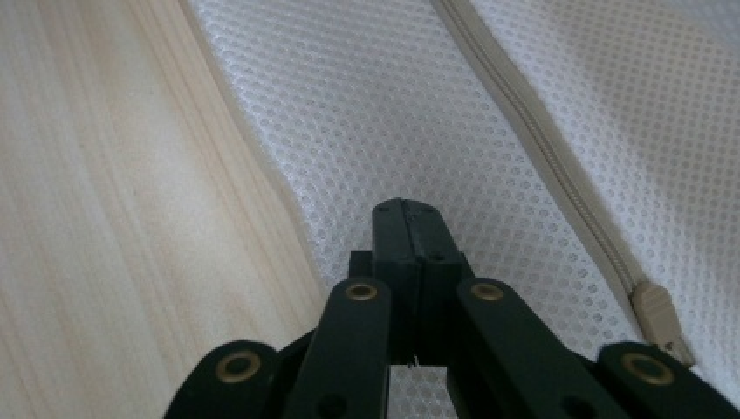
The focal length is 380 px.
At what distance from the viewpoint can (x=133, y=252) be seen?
4.20 inches

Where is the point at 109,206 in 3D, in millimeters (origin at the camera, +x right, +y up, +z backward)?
(-75, 1, -109)

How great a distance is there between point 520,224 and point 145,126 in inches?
4.45

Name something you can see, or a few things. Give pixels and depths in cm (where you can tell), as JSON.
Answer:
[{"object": "beige zipper", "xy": [543, 147], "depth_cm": 10.5}, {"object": "mesh", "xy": [367, 114]}]

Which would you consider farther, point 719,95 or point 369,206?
point 719,95

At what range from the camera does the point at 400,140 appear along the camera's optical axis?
10.4cm

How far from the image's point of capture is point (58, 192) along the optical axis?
109 mm

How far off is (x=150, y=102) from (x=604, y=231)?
0.137 m

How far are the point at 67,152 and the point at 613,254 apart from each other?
0.157 meters

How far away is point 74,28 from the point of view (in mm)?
120

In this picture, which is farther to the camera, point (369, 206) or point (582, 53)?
point (582, 53)

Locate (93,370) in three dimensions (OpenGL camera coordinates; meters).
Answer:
(-0.073, -0.043, -0.100)

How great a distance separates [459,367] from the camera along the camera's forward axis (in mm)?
69

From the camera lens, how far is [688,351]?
0.315 ft

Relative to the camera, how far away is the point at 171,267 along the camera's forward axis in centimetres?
10.6

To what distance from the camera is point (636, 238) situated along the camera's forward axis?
10.1cm

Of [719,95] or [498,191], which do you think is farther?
[719,95]

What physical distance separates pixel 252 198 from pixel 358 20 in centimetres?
6.3
